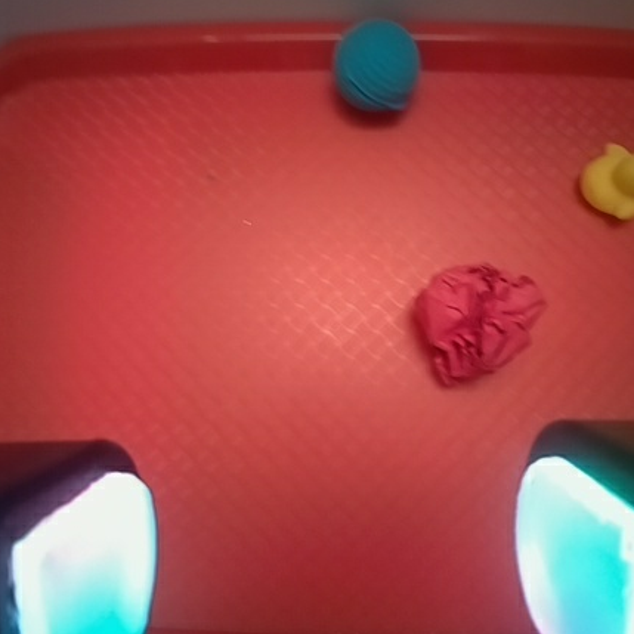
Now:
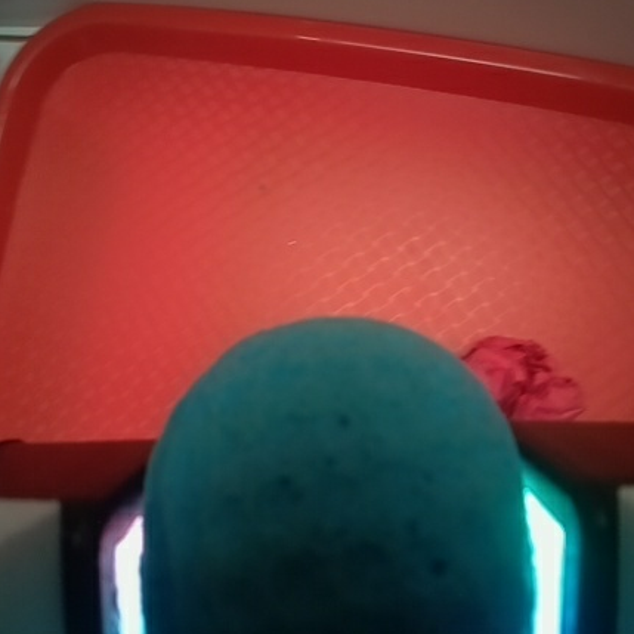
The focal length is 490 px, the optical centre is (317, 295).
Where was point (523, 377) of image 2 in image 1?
[485, 288]
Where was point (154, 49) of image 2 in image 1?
[86, 71]
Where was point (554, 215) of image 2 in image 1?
[479, 158]
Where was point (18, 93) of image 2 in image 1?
out of view
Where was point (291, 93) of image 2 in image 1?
[223, 91]
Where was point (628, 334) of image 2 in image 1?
[567, 248]
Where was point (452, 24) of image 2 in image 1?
[357, 8]
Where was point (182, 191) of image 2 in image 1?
[133, 194]
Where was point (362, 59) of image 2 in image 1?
[283, 51]
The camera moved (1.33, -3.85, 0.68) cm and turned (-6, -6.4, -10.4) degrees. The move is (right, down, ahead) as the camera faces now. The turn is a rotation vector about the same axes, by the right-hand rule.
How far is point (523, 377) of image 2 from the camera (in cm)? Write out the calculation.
Match in image 1: (485, 288)
Lens distortion: small
Without the rotation = (485, 288) rotated by (6, 6.4, 10.4) degrees = (553, 272)
Parallax in y = 272 - 377 = -105 px
Pixels from centre = 272 - 295 = -23 px
Depth = (focal length · move down - pixels from centre · move ahead) / parallax = (490 · (-3.85) - (-23) · 0.68) / (-105) = (-1886.5 - (-15.64)) / (-105) = -1870.86 / (-105) = 17.8 cm
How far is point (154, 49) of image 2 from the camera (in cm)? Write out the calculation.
Match in image 1: (86, 71)
Lens distortion: too large to triangulate
Estimated depth ≈ 24.0 cm
